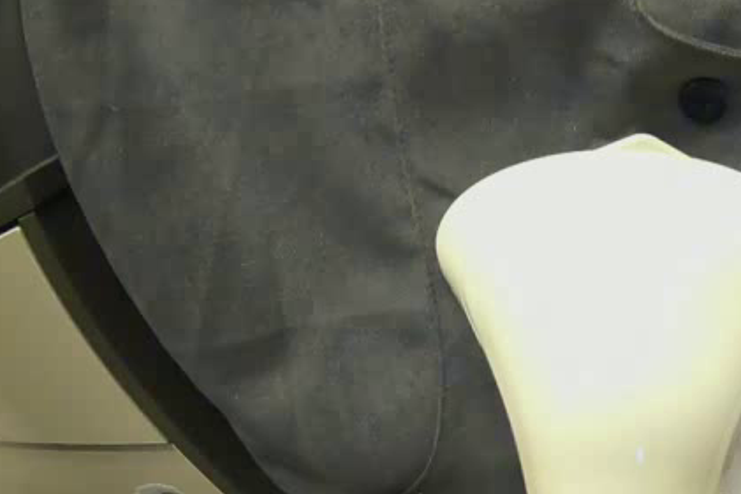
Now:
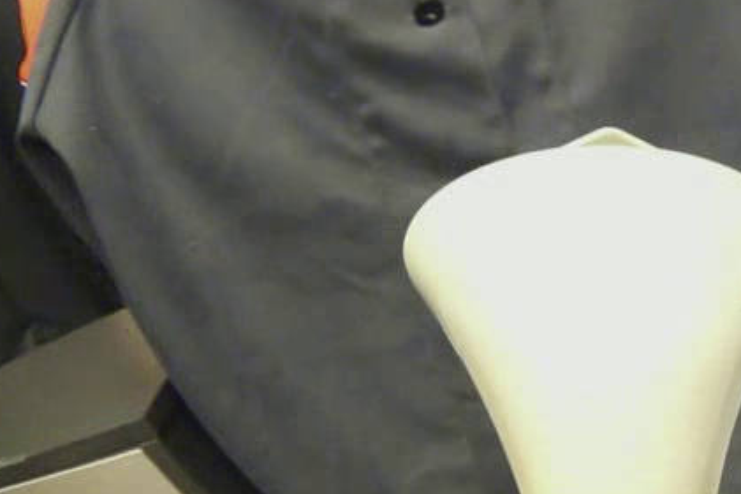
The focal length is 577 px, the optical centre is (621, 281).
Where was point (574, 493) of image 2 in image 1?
moved
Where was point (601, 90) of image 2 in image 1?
out of view
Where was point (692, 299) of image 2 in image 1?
moved
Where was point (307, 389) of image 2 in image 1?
[205, 162]
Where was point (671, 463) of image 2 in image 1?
moved
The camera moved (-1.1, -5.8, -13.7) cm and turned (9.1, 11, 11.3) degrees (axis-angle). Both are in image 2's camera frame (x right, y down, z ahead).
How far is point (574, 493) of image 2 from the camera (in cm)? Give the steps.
Same point in image 1: it moved, so can't triangulate
Estimated depth ≈ 12.1 cm
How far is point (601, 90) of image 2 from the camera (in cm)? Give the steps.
Same point in image 1: out of view, so can't triangulate
Estimated depth ≈ 27.7 cm
